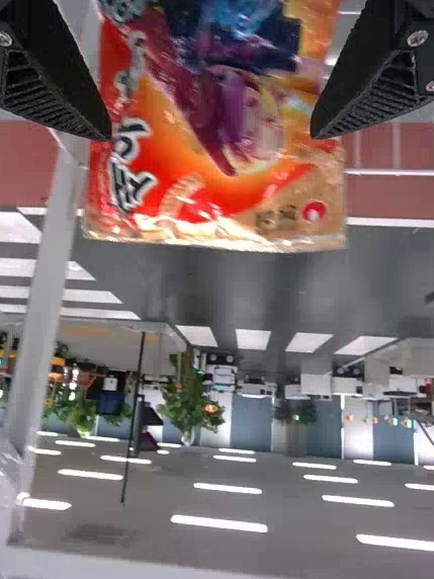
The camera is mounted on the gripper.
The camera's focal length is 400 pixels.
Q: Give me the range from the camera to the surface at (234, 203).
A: Measured from the camera, the surface at (234, 203) is 0.226 m away.
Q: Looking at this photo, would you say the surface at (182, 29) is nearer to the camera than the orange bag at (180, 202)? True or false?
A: True
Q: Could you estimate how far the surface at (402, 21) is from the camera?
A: The depth of the surface at (402, 21) is 0.102 m.
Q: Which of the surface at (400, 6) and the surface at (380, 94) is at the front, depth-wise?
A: Comparing the surface at (400, 6) with the surface at (380, 94), the nearer to the camera is the surface at (400, 6).
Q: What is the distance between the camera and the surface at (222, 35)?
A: The camera is separated from the surface at (222, 35) by 0.187 m.
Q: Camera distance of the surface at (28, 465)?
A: As far as I can tell, the surface at (28, 465) is 0.241 m from the camera.
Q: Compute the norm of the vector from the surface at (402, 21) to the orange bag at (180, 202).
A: The estimated distance from the orange bag at (180, 202) to the surface at (402, 21) is 0.143 m.
